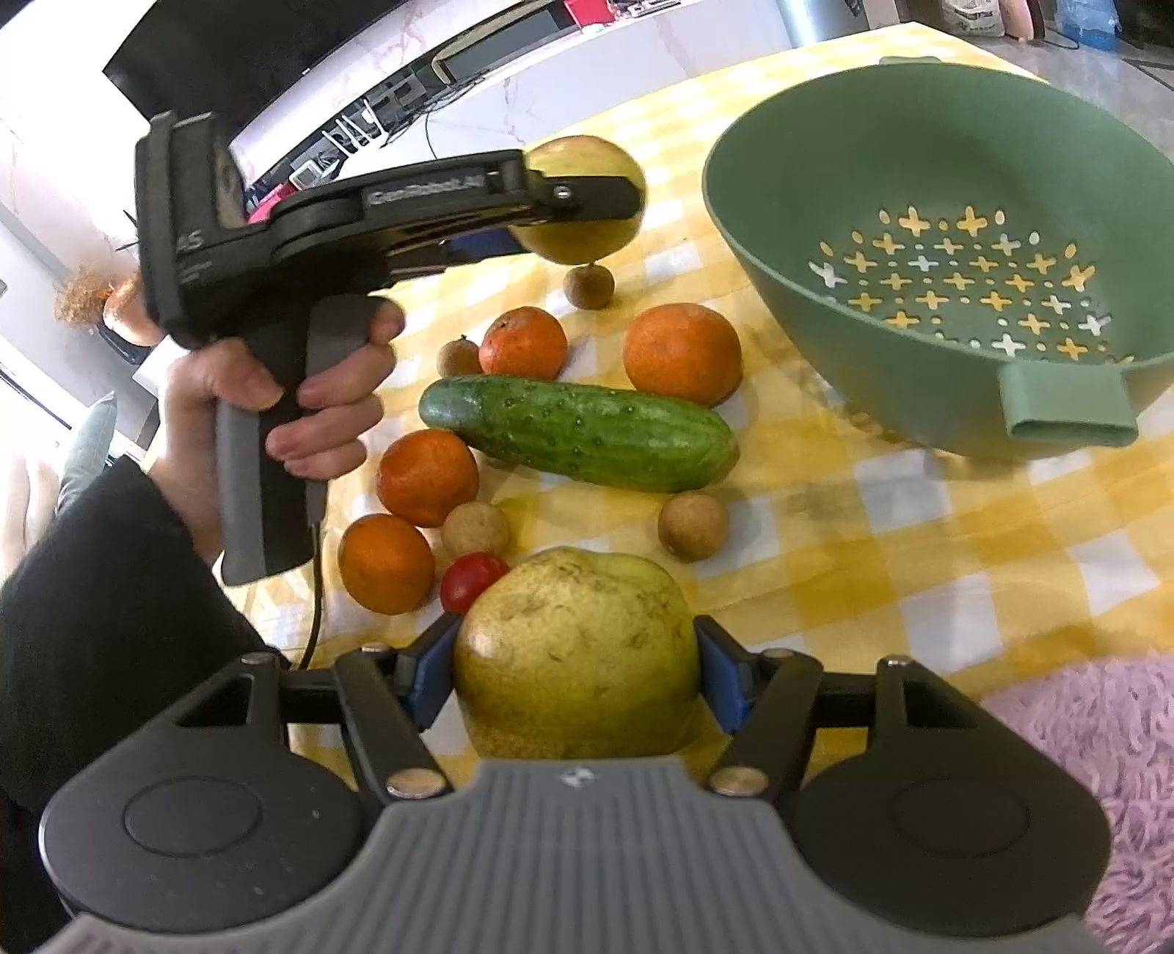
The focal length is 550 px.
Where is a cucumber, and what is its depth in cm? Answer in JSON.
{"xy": [585, 432], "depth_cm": 18.7}
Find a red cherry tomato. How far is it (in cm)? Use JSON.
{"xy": [470, 574], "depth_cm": 19.1}
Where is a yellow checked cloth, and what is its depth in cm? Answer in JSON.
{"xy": [870, 544], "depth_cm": 15.2}
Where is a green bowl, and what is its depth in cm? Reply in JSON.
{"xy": [960, 240], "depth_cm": 18.3}
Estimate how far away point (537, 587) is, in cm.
10.9
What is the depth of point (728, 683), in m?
0.097
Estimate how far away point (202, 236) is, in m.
0.125
